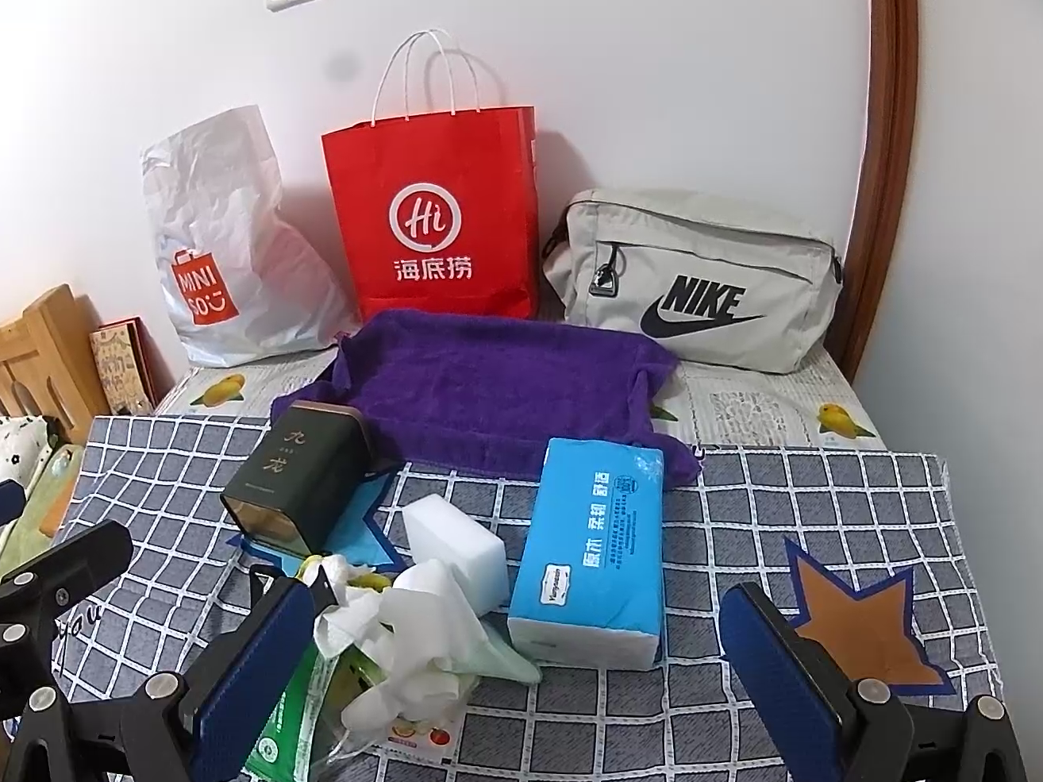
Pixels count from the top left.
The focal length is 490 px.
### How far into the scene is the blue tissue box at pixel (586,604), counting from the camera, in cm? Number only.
26.5

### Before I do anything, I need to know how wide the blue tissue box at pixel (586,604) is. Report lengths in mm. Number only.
84

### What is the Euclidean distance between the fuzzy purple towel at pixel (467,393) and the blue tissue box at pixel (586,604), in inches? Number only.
11.6

